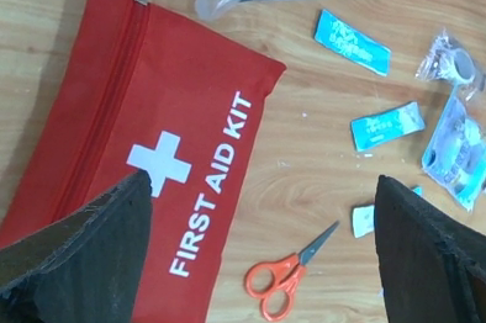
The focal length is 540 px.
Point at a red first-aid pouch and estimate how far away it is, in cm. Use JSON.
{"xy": [157, 112], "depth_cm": 29.6}
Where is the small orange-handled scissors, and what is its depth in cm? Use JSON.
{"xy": [288, 270], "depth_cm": 39.0}
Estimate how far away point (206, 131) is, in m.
0.312
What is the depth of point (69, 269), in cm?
8.6
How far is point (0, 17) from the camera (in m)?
0.294
